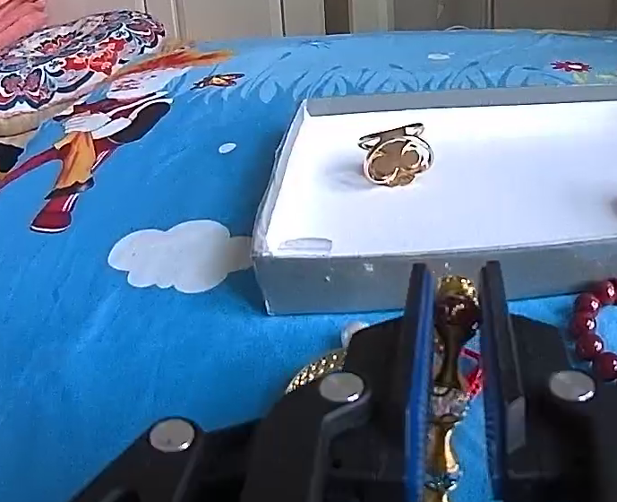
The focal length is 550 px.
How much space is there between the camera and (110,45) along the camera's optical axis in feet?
2.44

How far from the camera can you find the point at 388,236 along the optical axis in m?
0.28

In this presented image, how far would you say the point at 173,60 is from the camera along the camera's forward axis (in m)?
0.57

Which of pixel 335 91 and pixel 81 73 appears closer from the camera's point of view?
pixel 335 91

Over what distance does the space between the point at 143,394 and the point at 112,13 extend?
834 mm

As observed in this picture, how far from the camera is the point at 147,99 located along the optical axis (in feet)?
1.58

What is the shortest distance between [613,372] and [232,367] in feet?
0.49

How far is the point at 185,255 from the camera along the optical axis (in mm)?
296

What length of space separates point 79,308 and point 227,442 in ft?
0.73

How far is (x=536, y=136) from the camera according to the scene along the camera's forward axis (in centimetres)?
33.5

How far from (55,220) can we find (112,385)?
6.19 inches

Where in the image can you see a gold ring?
[395,159]

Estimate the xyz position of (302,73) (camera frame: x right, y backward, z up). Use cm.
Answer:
(-0.9, -49.5, 16.1)

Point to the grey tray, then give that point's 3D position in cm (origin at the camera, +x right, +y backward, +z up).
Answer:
(371, 269), at (2.5, -22.5, -0.7)

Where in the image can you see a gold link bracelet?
(444, 417)

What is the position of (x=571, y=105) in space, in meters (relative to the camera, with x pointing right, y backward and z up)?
(0.179, -0.338, 0.098)

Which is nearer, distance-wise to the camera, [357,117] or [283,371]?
[283,371]

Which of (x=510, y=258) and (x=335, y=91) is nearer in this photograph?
(x=510, y=258)

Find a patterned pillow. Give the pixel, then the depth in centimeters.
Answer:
(62,72), 70.1 centimeters

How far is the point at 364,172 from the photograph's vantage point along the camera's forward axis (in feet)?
1.09

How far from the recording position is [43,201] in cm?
36.6
